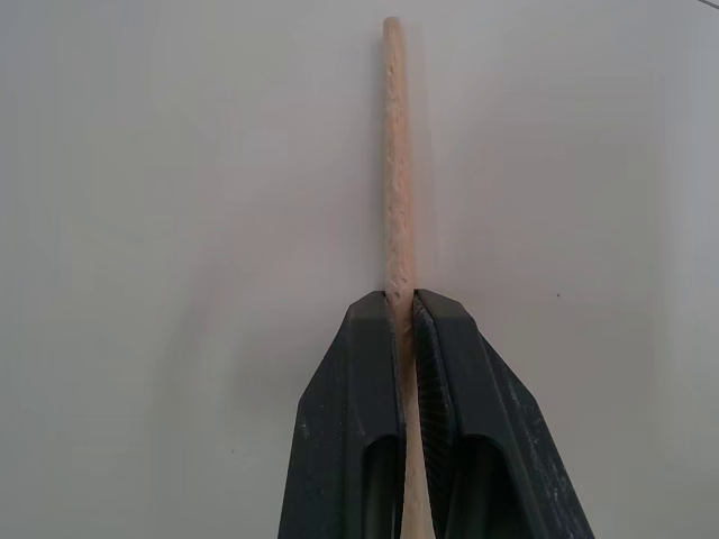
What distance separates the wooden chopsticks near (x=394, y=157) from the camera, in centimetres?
10.4 cm
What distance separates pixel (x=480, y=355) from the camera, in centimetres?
7.0 cm
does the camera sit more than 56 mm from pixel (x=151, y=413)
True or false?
true
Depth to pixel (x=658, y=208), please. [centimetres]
11.0 cm
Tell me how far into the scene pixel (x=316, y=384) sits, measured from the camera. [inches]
2.7 in
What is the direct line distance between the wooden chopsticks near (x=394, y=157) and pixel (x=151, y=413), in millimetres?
86 mm
